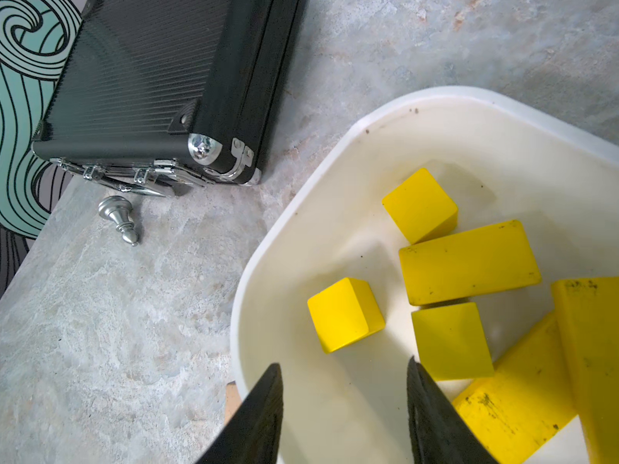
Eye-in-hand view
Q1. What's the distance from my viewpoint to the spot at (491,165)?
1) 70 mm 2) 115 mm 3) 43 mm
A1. 2) 115 mm

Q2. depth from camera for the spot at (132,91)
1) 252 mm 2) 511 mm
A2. 1) 252 mm

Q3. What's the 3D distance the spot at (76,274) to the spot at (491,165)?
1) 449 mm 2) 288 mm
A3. 1) 449 mm

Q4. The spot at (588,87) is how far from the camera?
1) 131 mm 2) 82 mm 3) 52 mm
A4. 1) 131 mm

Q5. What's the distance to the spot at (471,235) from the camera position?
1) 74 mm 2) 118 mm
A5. 2) 118 mm

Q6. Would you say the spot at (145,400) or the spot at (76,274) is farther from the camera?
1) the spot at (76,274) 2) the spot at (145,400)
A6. 1) the spot at (76,274)

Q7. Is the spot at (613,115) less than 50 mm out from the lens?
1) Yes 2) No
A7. 2) No

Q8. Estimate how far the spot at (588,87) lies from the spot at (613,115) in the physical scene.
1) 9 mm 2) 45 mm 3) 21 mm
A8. 3) 21 mm

